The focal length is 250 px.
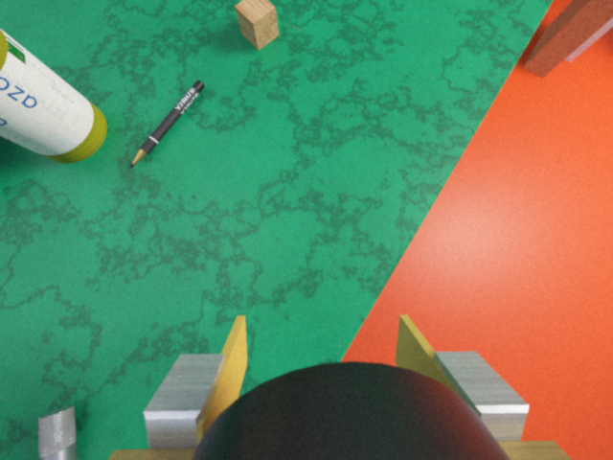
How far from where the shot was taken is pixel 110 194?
0.726 ft

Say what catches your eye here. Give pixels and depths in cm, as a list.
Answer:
- cube [258, 21]: 22.5 cm
- pen [169, 122]: 22.7 cm

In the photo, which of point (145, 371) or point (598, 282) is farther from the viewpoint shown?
point (598, 282)

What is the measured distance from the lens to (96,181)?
224mm

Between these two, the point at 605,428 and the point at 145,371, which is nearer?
the point at 145,371

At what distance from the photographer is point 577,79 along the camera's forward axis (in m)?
1.111

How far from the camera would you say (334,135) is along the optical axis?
23.0 cm

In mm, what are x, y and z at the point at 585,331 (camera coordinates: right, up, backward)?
(997, -361, -908)

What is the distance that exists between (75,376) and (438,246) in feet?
3.399

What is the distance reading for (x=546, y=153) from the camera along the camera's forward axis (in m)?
1.044

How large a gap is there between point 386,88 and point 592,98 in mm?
1497

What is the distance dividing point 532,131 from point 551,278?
0.603m

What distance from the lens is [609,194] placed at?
1.007 metres

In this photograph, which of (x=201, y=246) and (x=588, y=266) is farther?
(x=588, y=266)

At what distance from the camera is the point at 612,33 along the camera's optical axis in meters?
1.156

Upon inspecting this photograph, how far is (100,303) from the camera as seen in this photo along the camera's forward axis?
0.203 m

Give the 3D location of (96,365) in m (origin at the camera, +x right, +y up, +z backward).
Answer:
(-0.160, -0.103, -0.194)

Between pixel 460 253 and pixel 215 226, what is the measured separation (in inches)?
39.64
